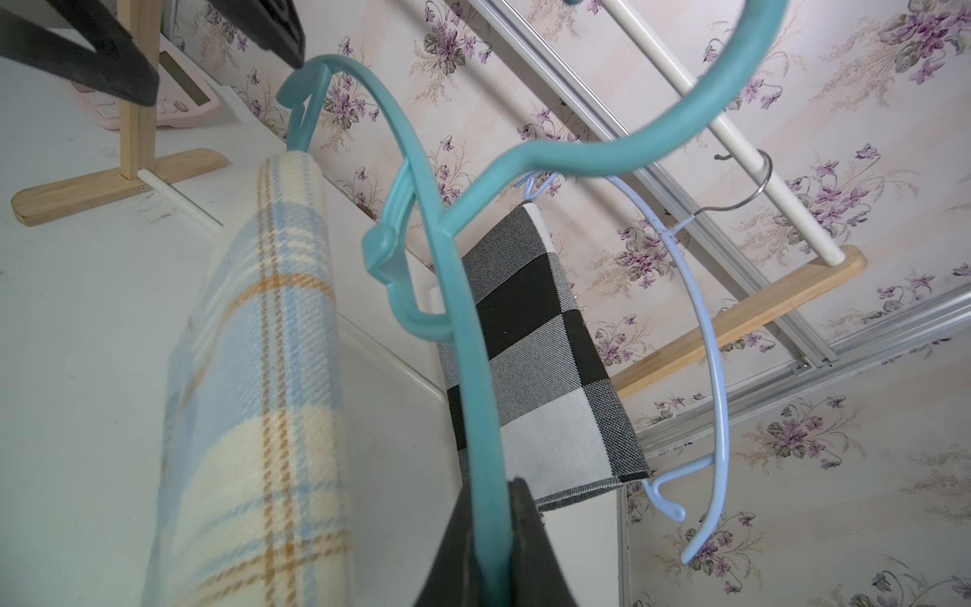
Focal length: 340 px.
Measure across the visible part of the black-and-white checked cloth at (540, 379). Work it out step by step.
Physical span: about 30.0 cm
Edge pixels: (483, 238), (589, 498)
Apparent span = sqrt((589 - 483)^2 + (498 - 238)^2) = 281 px
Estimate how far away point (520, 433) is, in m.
0.366
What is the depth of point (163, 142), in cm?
46.3
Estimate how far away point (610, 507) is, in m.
0.624
